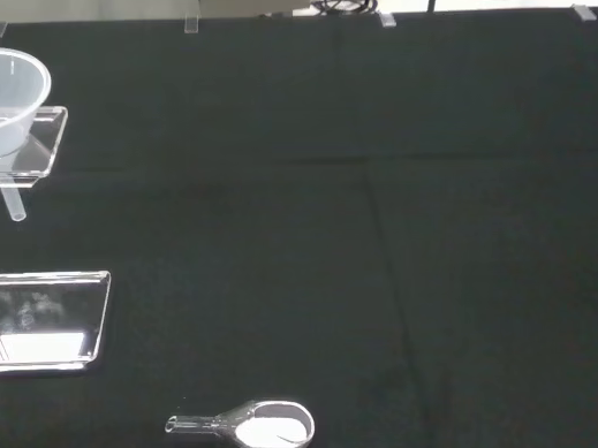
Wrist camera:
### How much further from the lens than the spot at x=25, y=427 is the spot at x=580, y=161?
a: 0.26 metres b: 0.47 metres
a

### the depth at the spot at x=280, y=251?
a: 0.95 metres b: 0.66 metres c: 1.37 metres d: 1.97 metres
b

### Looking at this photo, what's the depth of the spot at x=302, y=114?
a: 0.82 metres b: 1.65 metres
a

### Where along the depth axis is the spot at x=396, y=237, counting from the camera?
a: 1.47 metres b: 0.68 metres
b

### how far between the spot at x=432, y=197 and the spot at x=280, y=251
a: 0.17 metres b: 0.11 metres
a

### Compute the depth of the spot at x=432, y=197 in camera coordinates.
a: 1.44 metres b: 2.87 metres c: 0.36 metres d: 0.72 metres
d

